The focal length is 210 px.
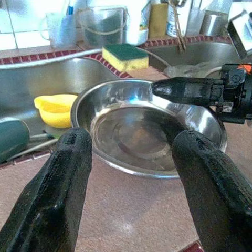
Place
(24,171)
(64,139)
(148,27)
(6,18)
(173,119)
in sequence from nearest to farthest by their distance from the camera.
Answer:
(64,139) → (24,171) → (173,119) → (6,18) → (148,27)

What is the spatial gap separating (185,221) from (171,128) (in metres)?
0.108

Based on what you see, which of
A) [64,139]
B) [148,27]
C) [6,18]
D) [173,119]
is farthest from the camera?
[148,27]

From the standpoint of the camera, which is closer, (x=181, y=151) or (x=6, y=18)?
(x=181, y=151)

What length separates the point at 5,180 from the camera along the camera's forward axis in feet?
0.674

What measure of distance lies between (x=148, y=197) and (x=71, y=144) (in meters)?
0.138

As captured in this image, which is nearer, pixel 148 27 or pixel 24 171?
pixel 24 171

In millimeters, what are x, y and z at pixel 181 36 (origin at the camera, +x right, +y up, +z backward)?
(180, 290, -690)

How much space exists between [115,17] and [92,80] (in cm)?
16.0

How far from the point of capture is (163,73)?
45.2 centimetres

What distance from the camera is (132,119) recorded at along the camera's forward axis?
265mm

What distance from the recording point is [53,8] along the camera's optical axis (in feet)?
1.725

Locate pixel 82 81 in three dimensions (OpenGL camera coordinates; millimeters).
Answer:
(-116, 117, -552)

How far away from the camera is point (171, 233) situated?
176mm

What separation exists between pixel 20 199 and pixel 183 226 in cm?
15.9

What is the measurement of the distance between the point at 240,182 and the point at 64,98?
1.684ft

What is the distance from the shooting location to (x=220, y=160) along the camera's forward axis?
2.96 inches

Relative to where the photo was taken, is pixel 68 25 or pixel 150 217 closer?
pixel 150 217

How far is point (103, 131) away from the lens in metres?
0.247

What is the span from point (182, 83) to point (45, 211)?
0.690 feet

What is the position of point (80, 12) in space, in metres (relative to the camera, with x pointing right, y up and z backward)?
(-0.107, 0.268, -0.489)

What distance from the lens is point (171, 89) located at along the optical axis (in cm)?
24.2

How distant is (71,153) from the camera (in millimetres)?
79
